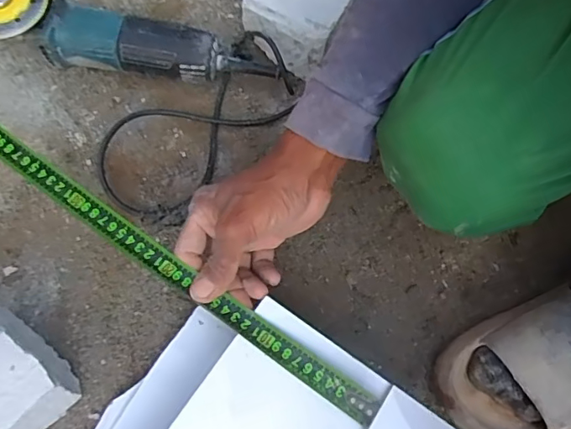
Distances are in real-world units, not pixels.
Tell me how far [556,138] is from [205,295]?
0.920 ft

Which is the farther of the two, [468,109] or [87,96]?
[87,96]

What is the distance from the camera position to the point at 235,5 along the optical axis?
65.1 centimetres

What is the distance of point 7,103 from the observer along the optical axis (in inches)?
22.94

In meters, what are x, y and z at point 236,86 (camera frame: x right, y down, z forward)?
(-0.057, -0.153, 0.593)

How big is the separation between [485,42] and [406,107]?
71 mm

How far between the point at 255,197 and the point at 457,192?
149 millimetres

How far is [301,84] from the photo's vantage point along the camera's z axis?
606 mm

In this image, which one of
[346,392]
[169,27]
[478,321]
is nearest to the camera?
[346,392]

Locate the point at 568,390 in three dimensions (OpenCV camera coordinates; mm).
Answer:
(247, 154, 421)

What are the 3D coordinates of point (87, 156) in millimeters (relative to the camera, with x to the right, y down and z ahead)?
(-216, -64, 556)

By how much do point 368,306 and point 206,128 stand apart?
26.9cm

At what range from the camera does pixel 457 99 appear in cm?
33.1

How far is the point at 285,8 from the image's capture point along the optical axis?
1.818 ft

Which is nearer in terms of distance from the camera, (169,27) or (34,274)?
(34,274)

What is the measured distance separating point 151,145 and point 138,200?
0.073 m

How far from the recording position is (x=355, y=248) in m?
0.523

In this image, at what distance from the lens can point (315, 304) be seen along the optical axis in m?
0.494

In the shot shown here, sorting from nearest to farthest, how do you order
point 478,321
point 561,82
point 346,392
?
point 561,82
point 346,392
point 478,321

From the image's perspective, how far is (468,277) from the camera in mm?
514

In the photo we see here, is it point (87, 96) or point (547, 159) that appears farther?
point (87, 96)

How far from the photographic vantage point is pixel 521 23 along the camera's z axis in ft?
1.097

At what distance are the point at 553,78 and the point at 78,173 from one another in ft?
1.517
